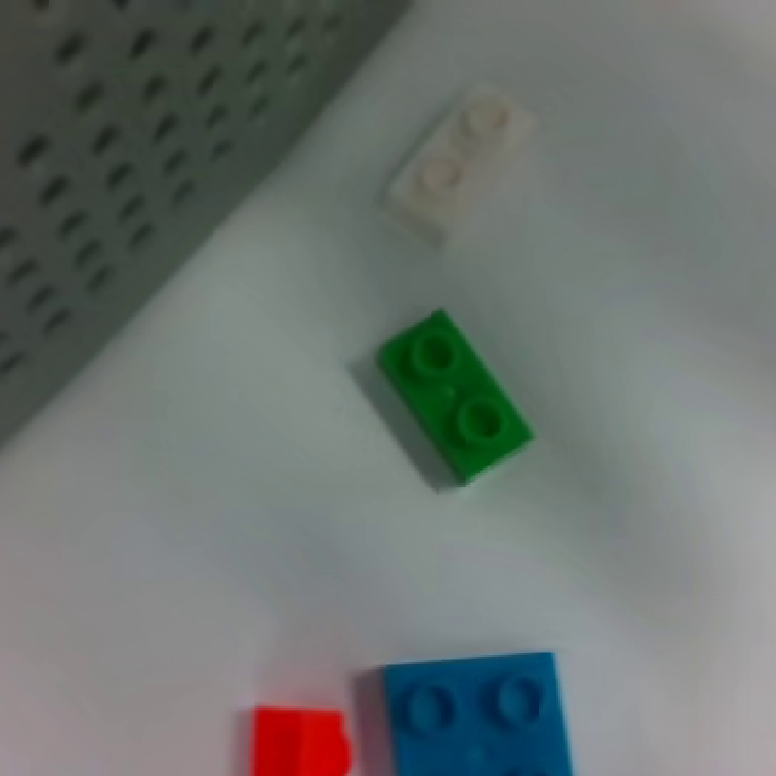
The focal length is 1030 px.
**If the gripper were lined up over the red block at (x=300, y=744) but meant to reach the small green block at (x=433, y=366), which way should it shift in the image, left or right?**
right

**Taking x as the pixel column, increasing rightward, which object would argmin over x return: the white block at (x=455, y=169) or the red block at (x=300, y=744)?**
the red block

